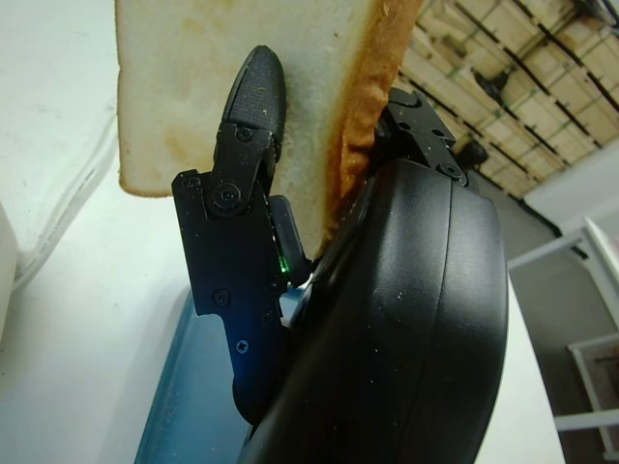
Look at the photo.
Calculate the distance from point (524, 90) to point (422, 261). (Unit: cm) ~311.7 centimeters.
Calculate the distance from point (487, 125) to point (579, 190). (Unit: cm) ~127.0 centimeters.
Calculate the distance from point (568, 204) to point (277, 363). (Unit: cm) ~408.9 centimeters.
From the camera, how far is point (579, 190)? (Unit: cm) ~286.3 centimeters.
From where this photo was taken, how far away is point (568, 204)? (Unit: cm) ~300.5 centimeters.
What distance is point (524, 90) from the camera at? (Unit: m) ~2.336 meters.
